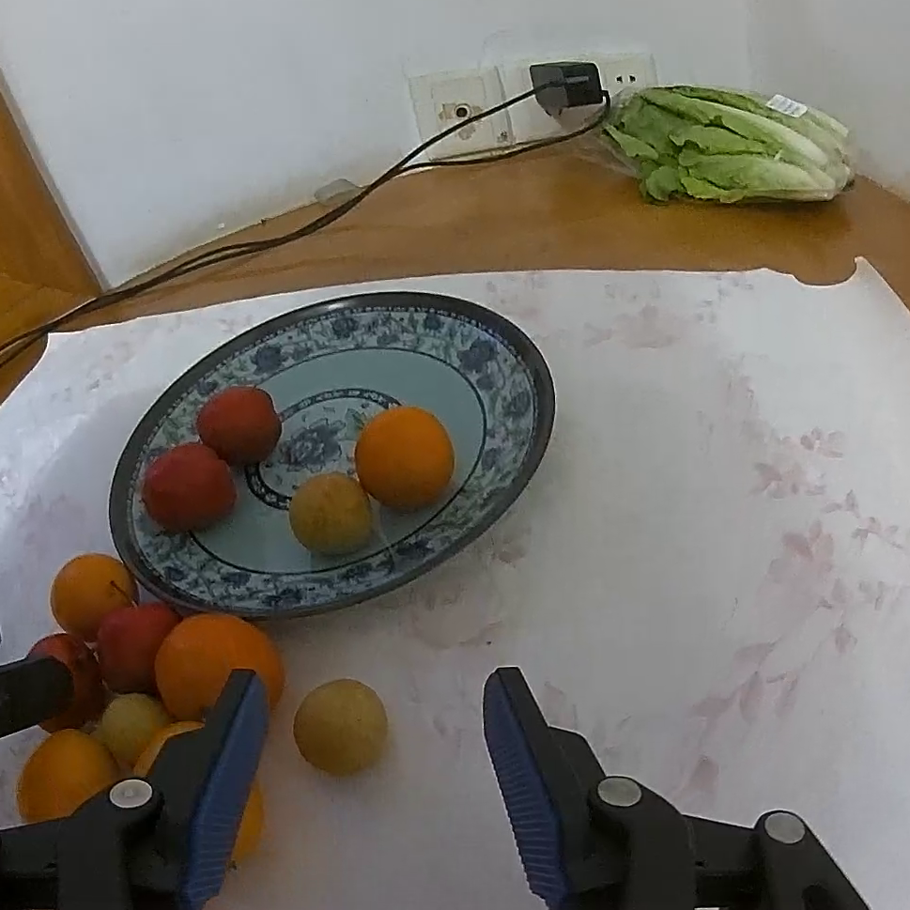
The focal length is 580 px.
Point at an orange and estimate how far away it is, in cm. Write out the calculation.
Pixel: (406, 456)
Edge pixels: (392, 409), (417, 508)
Size in the image = √((417 − 392)² + (508 − 409)²) = 102 px
Actual size ≈ 3.2 cm
Depth = focal length × actual size ÷ size in the image = 580 × 3.2 ÷ 102 = 18.2 cm
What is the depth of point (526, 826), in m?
0.08
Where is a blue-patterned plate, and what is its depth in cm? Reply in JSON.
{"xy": [348, 359], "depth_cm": 25.2}
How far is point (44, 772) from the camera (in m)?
0.13
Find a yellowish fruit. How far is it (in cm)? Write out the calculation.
Pixel: (343, 718)
Edge pixels: (298, 745), (385, 710)
Size in the image = √((385 − 298)² + (745 − 710)²) = 94 px
Actual size ≈ 2.3 cm
Depth = focal length × actual size ÷ size in the image = 580 × 2.3 ÷ 94 = 14.2 cm
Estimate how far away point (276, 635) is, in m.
0.18
